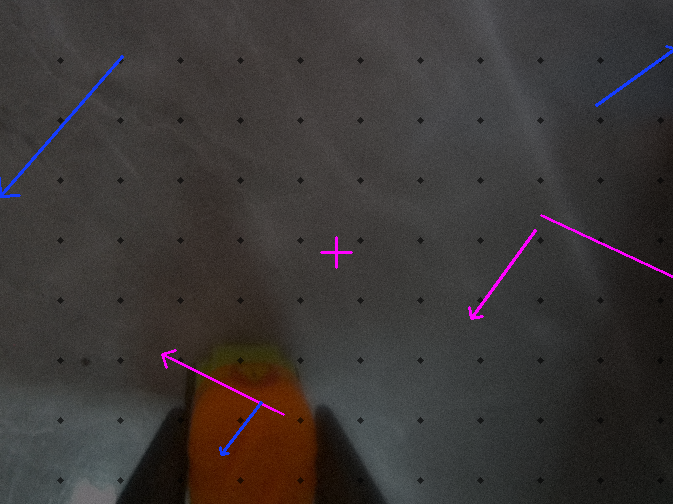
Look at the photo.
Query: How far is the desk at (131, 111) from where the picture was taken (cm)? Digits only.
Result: 9.0
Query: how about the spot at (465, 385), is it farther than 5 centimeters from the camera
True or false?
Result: True.
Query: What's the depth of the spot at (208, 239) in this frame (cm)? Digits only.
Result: 10.1
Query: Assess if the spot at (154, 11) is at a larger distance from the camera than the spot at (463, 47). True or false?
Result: False.
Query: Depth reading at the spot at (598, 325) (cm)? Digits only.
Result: 14.2
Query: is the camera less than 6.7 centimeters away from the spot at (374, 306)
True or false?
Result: False.
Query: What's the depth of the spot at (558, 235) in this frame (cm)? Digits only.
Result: 13.4
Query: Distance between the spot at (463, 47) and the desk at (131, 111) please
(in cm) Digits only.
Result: 9.6
